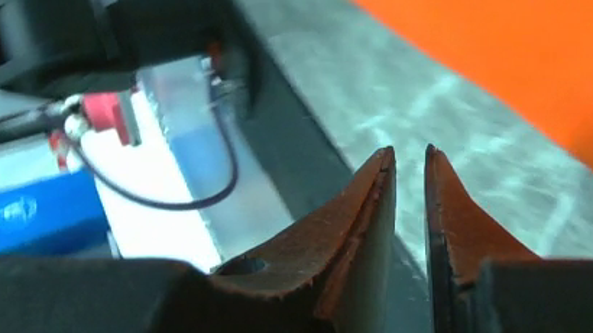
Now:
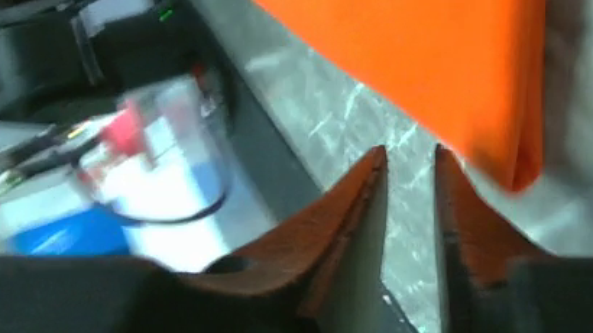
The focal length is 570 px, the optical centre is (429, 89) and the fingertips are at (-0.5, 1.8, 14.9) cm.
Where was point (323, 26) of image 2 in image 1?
[416, 11]
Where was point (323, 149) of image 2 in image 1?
[372, 145]
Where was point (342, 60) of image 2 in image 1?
[437, 51]
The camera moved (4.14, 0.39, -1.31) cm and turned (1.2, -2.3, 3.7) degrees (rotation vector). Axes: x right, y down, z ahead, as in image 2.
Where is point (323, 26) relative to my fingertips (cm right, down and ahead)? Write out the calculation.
Same point in image 1: (416, 11)
Lens distortion: small
With the camera's turn undone = (416, 11) rotated by (-1.2, 2.3, -3.7) degrees = (434, 23)
Disparity in x = 434 - 323 = 111 px
Pixels from centre = 434 - 429 = 5 px
Depth = (focal length · move right - pixels from centre · move ahead) / disparity = (570 · 4.14 - 5 · (-1.31)) / 111 = (2359.8 - (-6.55)) / 111 = 2366.35 / 111 = 21.3 cm
Right of the camera = (x - centre x) · depth / focal length = (323 - 429) · 21.3 / 570 = -4.0 cm
Down from the camera = (y - centre y) · depth / focal length = (26 - 89) · 21.3 / 570 = -2.4 cm
Offset = (right, down, depth) - fingertips = (-4.0, -2.4, 21.3) - (-0.5, 1.8, 14.9) = (-3.5, -4.2, 6.4) cm
Between the fingers? no
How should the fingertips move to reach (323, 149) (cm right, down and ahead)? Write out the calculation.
Same point in image 1: (372, 145)
Lens distortion: small
With the camera's turn undone = (372, 145) rotated by (-1.2, 2.3, -3.7) degrees = (399, 160)
Disparity in x = 399 - 323 = 76 px
Pixels from centre = 399 - 429 = -30 px
Depth = (focal length · move right - pixels from centre · move ahead) / disparity = (570 · 4.14 - (-30) · (-1.31)) / 76 = (2359.8 - 39.3) / 76 = 2320.5 / 76 = 30.5 cm
Right of the camera = (x - centre x) · depth / focal length = (323 - 429) · 30.5 / 570 = -5.7 cm
Down from the camera = (y - centre y) · depth / focal length = (149 - 89) · 30.5 / 570 = 3.2 cm
Offset = (right, down, depth) - fingertips = (-5.7, 3.2, 30.5) - (-0.5, 1.8, 14.9) = (-5.2, 1.4, 15.6) cm
Between the fingers? no
